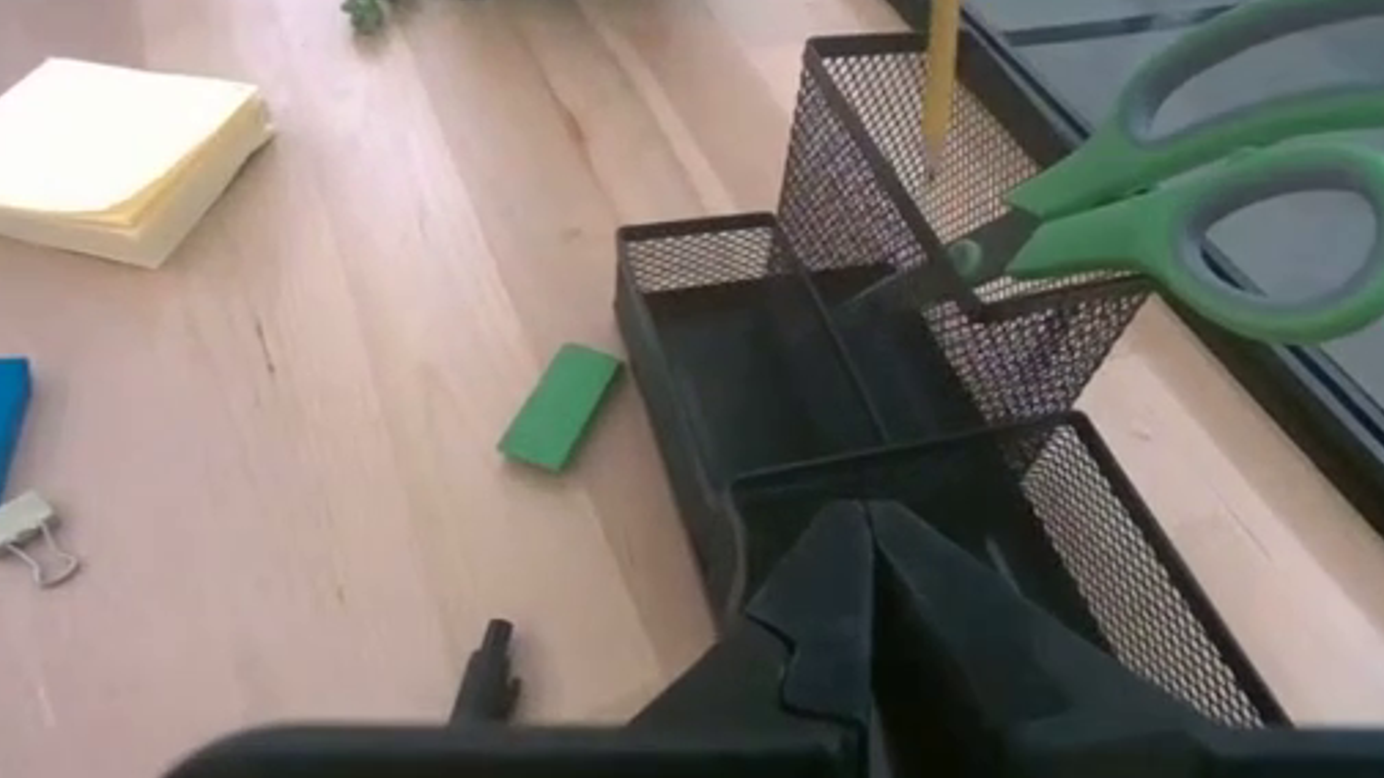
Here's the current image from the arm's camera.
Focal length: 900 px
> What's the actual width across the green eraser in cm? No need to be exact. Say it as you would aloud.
two centimetres
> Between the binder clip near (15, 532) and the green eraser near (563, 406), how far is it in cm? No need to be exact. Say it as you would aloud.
fourteen centimetres
